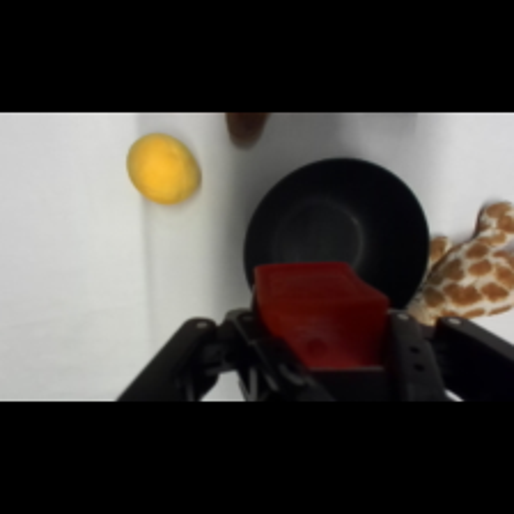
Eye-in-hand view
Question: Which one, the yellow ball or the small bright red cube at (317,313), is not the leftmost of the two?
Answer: The small bright red cube

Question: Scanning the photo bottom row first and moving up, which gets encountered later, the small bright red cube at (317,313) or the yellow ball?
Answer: The yellow ball

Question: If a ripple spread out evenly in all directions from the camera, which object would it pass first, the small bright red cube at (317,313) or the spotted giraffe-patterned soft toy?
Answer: The small bright red cube

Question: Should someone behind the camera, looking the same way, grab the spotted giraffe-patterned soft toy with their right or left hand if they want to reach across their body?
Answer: Left

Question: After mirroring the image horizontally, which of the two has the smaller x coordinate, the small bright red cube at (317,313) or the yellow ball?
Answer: The small bright red cube

